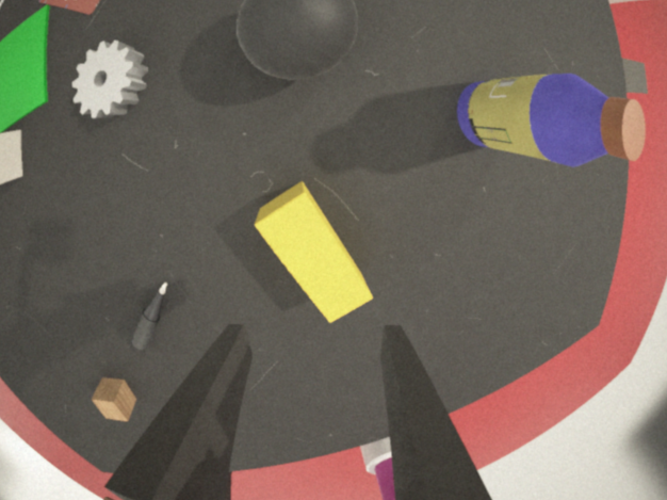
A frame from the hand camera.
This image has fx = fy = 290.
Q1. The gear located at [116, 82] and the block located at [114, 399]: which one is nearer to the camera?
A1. It looks like the gear is nearer.

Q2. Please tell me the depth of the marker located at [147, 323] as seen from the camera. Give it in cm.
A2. 20.5 cm.

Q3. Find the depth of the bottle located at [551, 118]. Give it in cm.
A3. The bottle located at [551, 118] sits about 10.7 cm away.

